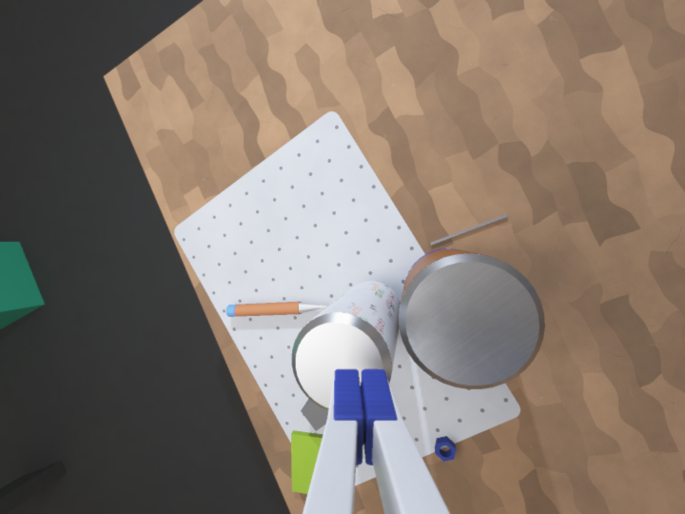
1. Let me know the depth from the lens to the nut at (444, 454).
10.8 inches
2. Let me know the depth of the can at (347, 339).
6.1 inches
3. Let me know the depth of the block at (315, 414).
11.0 inches
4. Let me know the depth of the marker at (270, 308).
11.6 inches
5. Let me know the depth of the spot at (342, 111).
11.1 inches
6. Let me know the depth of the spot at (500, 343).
6.3 inches
